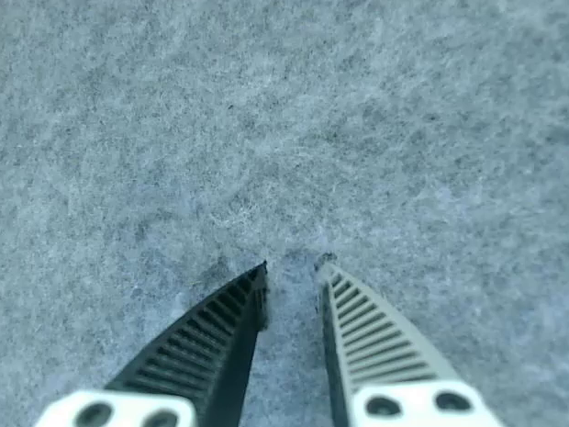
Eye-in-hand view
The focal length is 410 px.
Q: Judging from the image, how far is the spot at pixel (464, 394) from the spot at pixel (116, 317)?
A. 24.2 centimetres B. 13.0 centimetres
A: B. 13.0 centimetres
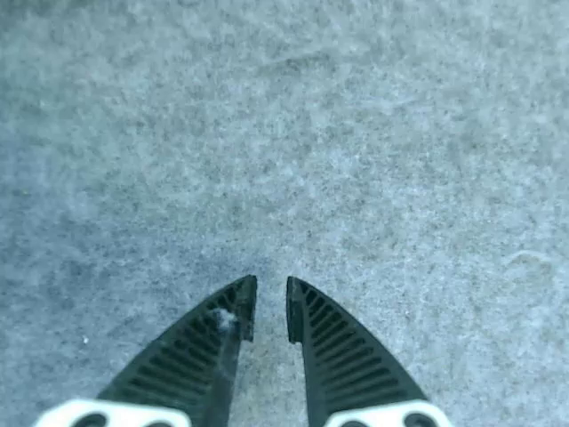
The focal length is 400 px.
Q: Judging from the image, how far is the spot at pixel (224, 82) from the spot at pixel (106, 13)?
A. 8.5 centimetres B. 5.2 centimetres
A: B. 5.2 centimetres
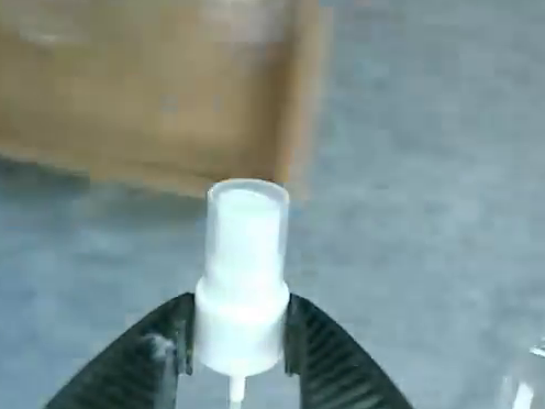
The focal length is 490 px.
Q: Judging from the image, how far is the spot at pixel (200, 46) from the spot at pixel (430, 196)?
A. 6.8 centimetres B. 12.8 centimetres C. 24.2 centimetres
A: B. 12.8 centimetres
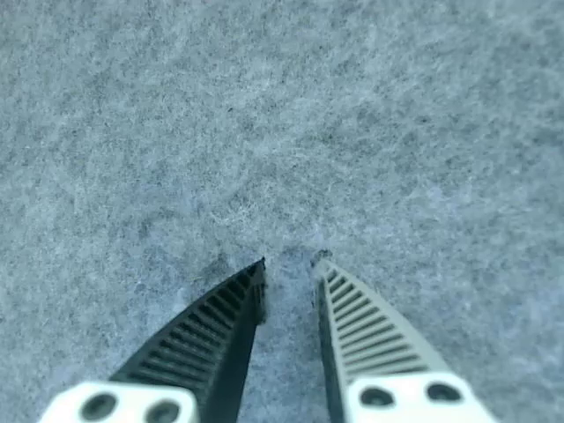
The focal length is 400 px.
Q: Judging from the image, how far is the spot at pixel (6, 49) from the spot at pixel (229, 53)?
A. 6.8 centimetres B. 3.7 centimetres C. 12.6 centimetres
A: C. 12.6 centimetres
